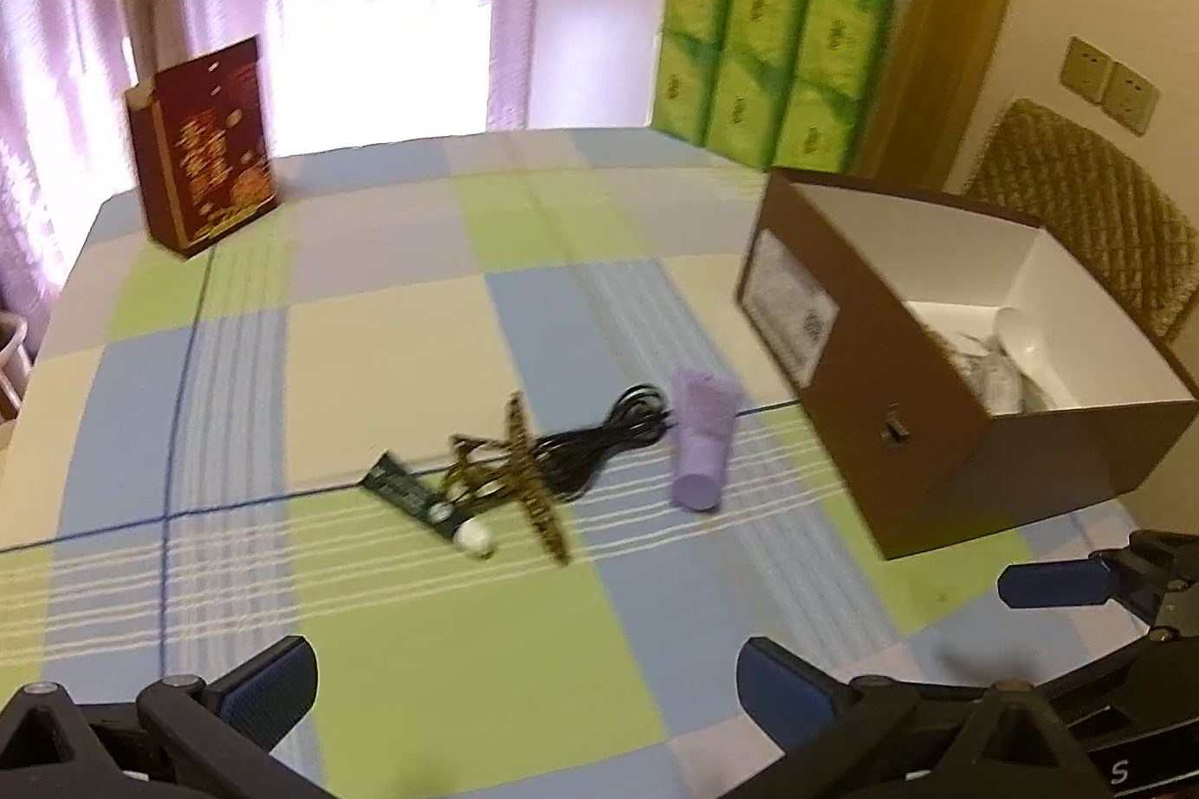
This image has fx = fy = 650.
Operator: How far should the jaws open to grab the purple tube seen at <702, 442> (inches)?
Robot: 1.3 inches
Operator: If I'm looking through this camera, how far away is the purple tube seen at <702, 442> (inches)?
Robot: 13.6 inches
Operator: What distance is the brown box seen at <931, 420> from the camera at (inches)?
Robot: 11.0 inches
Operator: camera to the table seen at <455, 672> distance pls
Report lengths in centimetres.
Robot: 28.1 centimetres
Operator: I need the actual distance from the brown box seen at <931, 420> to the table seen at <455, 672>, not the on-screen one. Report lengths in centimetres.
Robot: 26.3 centimetres
